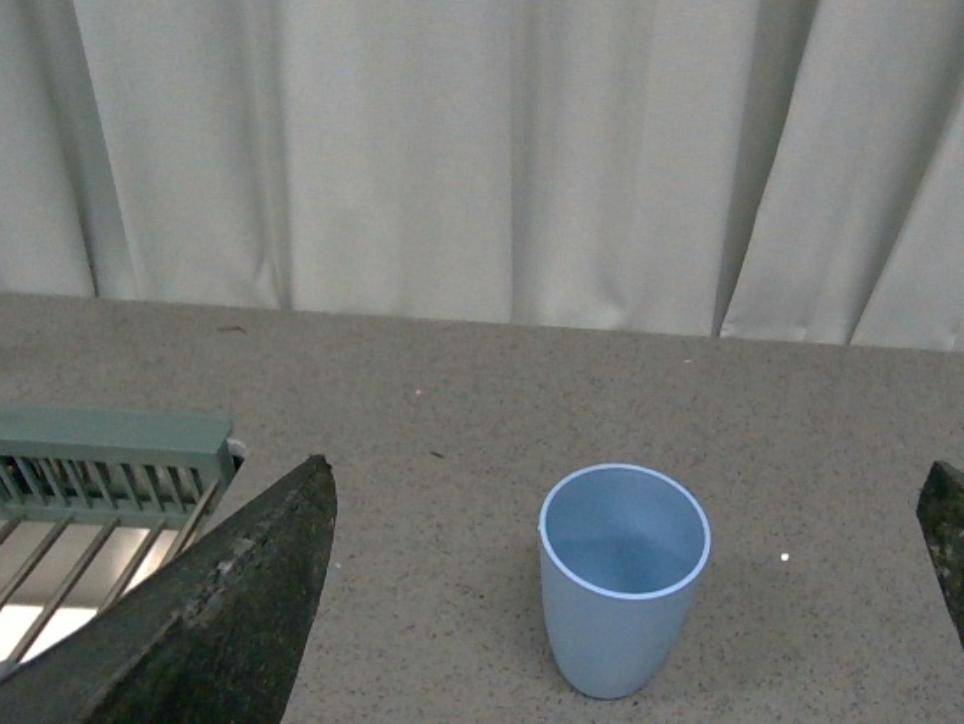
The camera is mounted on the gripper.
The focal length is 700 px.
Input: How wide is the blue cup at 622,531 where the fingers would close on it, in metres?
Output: About 0.070m.
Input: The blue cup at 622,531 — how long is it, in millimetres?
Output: About 116mm, I think.
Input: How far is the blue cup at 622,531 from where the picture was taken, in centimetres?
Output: It's about 37.8cm away.
